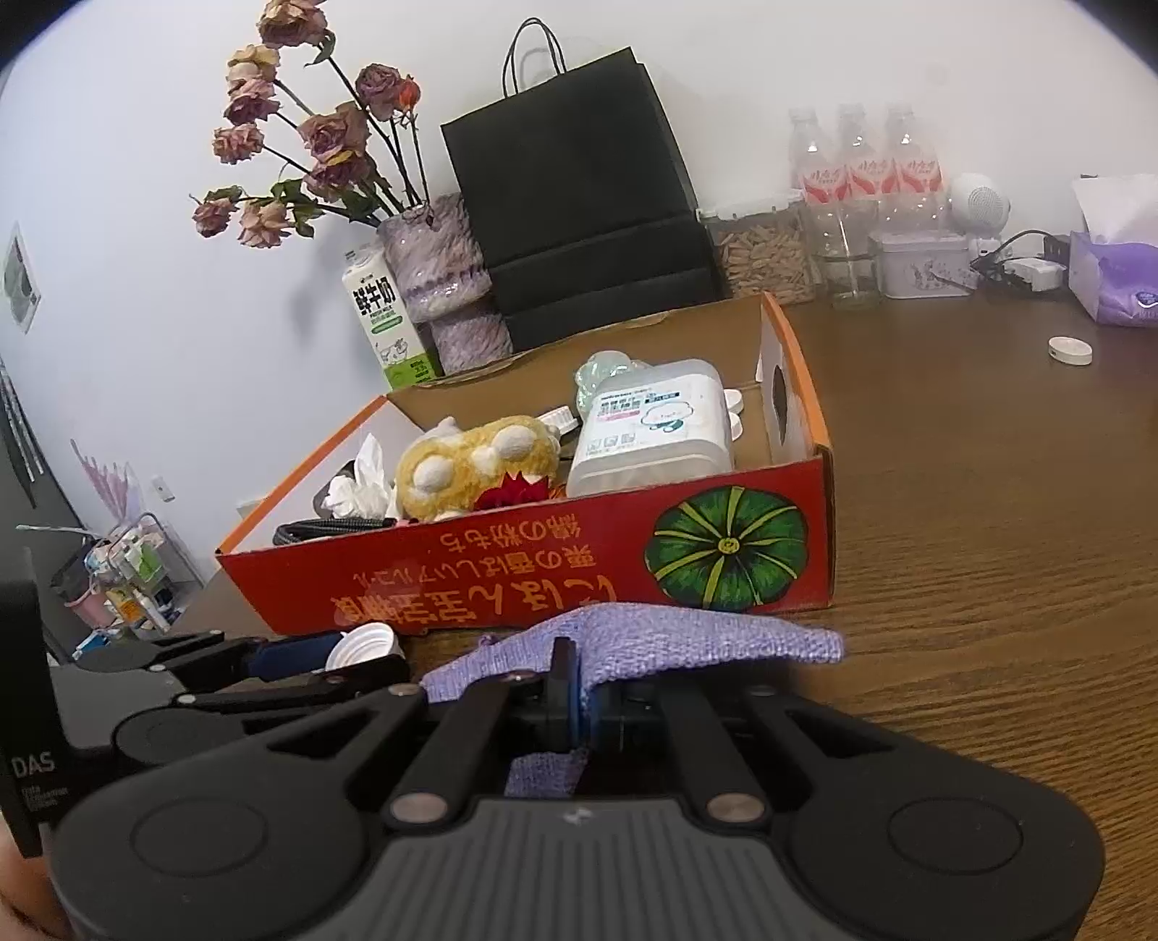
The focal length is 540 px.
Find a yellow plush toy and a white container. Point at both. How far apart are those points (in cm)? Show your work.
Yellow plush toy: at (448, 468), depth ≈ 30.8 cm
White container: at (657, 426), depth ≈ 20.6 cm
Gap in the image plane ≈ 10.7 cm
Depth gap = 30.8 − 20.6 = 10.2 cm
Total distance = √(gap in the image plane² + depth gap²) = √(10.7² + 10.2²) = 14.8 cm
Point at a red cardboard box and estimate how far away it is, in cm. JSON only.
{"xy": [750, 537], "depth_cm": 17.9}
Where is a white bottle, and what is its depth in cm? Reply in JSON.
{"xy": [818, 168], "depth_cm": 46.4}
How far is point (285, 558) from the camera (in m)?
0.246
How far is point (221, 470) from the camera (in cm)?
115.7
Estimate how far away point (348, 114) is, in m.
0.426
